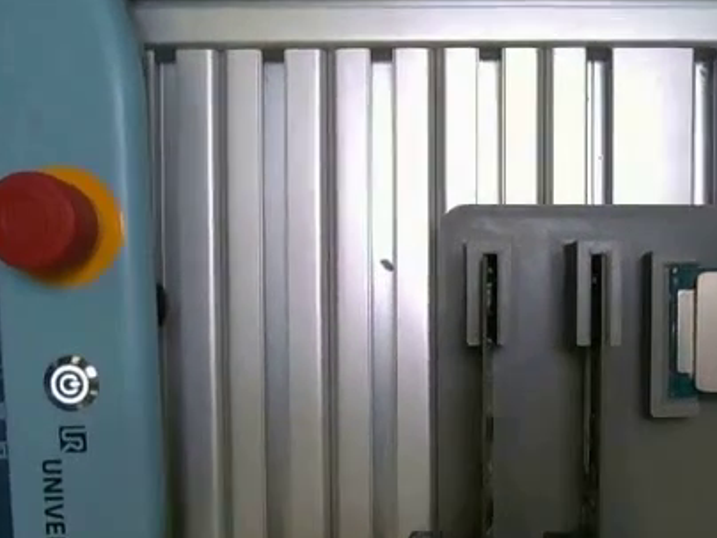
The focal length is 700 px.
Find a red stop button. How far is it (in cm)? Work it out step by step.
Location: (39, 221)
Opposite edges: (40, 173), (40, 274)
Size in pixels = 274 - 173 = 101 px
Actual size ≈ 2.9 cm
Distance = focal length * actual size / size in pixels = 700 * 2.9 / 101 = 20.1 cm
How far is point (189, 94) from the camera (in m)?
0.254
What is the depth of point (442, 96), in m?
0.255
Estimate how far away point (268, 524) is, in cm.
26.0
